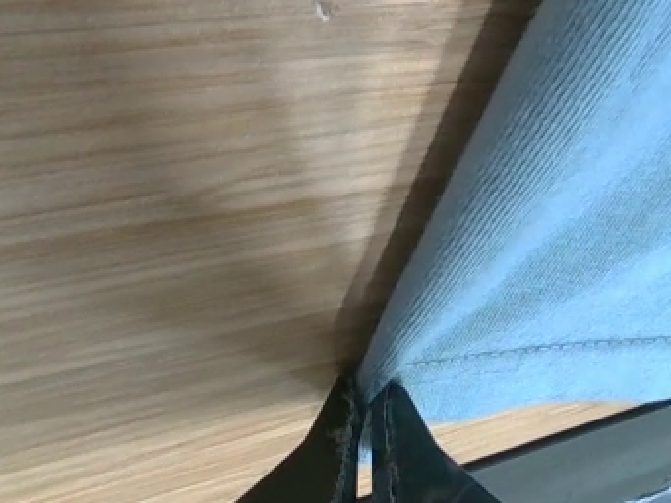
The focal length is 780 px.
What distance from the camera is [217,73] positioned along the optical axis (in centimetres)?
8.0

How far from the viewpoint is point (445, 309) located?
12.7 centimetres

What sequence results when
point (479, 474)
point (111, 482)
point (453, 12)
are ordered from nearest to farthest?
point (453, 12) → point (111, 482) → point (479, 474)

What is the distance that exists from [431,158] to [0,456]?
82 mm

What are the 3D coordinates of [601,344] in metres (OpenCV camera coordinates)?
(0.060, 0.021, 0.170)

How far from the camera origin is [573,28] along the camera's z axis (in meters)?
0.088

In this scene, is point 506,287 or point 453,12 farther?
point 506,287

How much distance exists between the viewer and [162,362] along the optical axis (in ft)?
0.390

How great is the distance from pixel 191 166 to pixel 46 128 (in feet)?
0.054

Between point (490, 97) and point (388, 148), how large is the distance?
14mm

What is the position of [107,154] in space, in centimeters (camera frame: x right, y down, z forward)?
(-2.4, -1.0, 8.4)

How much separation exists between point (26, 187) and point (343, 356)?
7.0 centimetres

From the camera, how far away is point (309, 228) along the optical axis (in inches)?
4.18

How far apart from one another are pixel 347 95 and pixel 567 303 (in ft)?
0.251

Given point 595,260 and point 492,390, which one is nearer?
point 595,260

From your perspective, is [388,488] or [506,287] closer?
[388,488]

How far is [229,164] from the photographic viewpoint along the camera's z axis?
0.299ft

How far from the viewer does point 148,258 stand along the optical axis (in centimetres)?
9.9

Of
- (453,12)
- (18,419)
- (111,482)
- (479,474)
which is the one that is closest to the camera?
(453,12)

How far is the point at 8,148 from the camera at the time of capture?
7.9cm

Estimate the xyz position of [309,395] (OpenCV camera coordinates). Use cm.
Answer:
(-0.5, 2.8, 14.7)

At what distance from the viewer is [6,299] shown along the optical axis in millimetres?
96
